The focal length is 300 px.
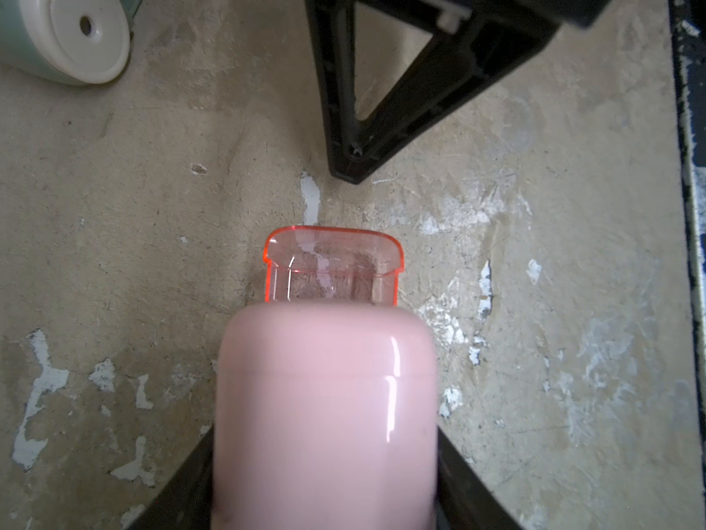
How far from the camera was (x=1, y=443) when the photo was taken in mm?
134

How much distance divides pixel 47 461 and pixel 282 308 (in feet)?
0.555

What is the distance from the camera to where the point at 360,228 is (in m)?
0.155

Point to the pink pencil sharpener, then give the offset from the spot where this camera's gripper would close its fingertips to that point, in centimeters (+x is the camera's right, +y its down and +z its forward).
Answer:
(324, 413), offset (0.2, -2.0, -3.3)

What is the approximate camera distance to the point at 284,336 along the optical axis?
0.065 m

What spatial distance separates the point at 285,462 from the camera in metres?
0.060

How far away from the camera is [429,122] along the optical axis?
103 millimetres

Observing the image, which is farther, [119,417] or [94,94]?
[94,94]

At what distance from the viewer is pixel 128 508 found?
0.133 m

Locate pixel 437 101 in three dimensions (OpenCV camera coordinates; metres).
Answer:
(0.026, -0.048, 0.094)

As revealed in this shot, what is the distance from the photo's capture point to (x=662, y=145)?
166mm

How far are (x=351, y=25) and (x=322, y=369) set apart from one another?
0.089 m

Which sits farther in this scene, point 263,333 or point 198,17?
point 198,17

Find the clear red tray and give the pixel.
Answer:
(333, 270)

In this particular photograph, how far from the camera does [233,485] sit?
62mm

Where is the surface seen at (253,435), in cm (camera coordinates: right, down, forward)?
(-2.1, 3.3, 6.1)

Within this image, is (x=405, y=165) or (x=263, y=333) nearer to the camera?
(x=263, y=333)

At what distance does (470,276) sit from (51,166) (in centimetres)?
23.9

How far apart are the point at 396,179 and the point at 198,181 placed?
0.355 ft
